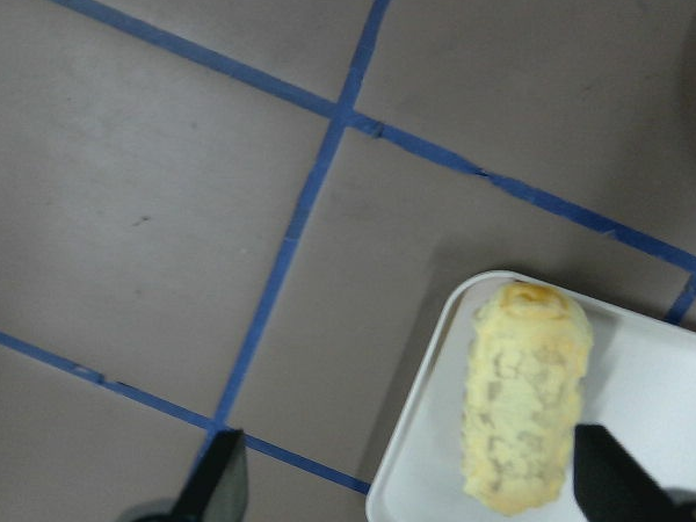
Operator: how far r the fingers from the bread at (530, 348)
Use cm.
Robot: 15.4 cm
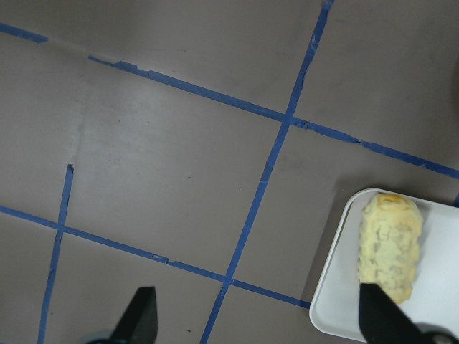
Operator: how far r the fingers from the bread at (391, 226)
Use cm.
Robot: 28.2 cm
